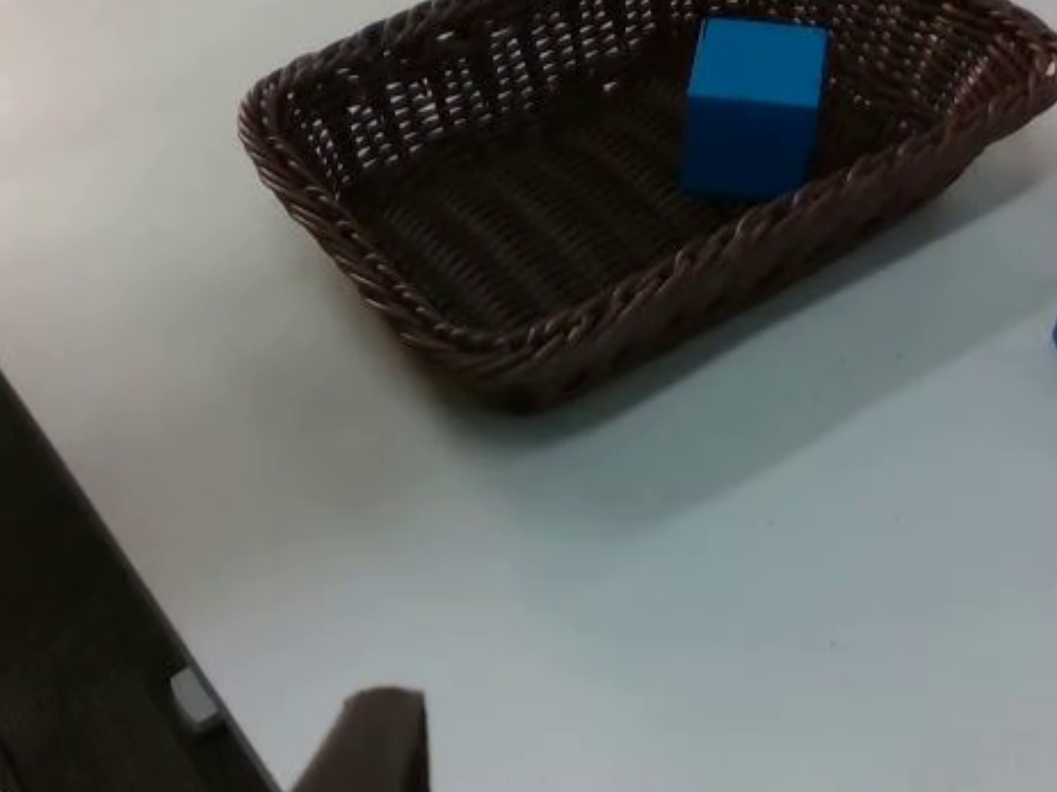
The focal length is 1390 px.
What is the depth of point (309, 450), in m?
0.509
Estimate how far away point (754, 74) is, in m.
0.546
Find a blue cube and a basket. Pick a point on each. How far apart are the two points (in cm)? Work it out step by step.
Blue cube: at (754, 92), depth ≈ 53.8 cm
Basket: at (475, 151), depth ≈ 60.9 cm
Offset in the image plane ≈ 10.8 cm
Depth offset = 60.9 − 53.8 = 7.1 cm
Distance = √(offset in the image plane² + depth offset²) = √(10.8² + 7.1²) = 12.9 cm
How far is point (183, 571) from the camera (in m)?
0.476
